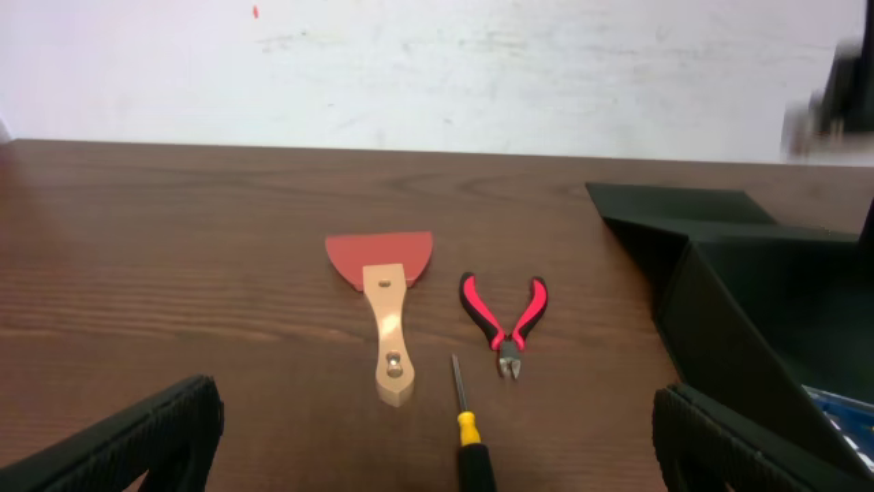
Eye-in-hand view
### What horizontal-and-vertical displacement aligns the gripper with the screwdriver, in centimetres? A rough figure will do.
Right by 2 cm, then down by 14 cm.

### Would moving the gripper 20 cm in its pointing direction leave it still before the wooden handle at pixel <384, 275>? Return a boolean.
True

### would 6 cm of forward travel leave the gripper short of the screwdriver
Return a boolean.
True

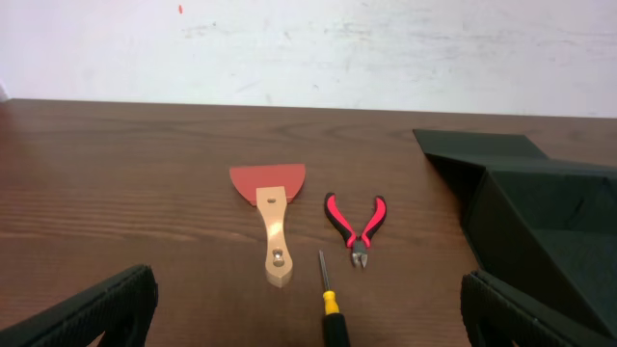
### What horizontal-and-vertical displacement aligns the gripper with the screwdriver, in centimetres? A rough figure will do.
Right by 2 cm, then down by 14 cm.

### Would moving the gripper 20 cm in its pointing direction leave it still before the screwdriver? Return a boolean.
False

### would 10 cm of forward travel leave the gripper short of the wooden handle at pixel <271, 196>
Return a boolean.
True

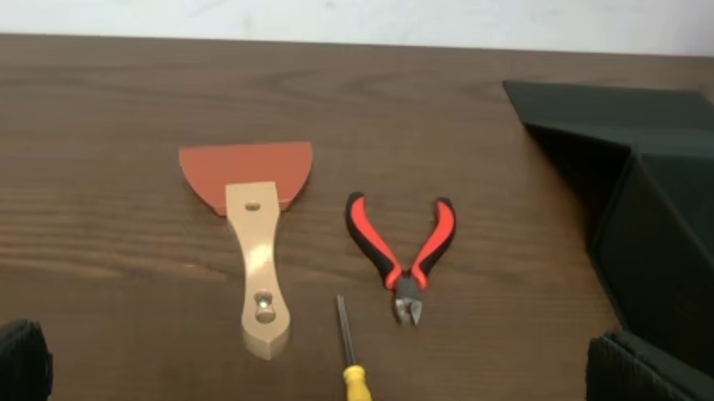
### Would moving the gripper 50 cm in its pointing direction leave it still before the wooden handle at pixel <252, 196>? Return a boolean.
False

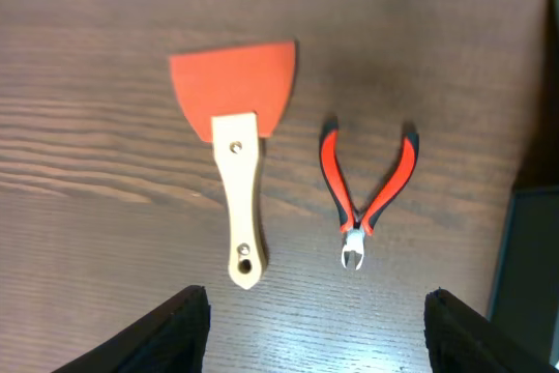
### Would moving the gripper 10 cm in its pointing direction leave it still before the wooden handle at pixel <235, 127>? Return a boolean.
True

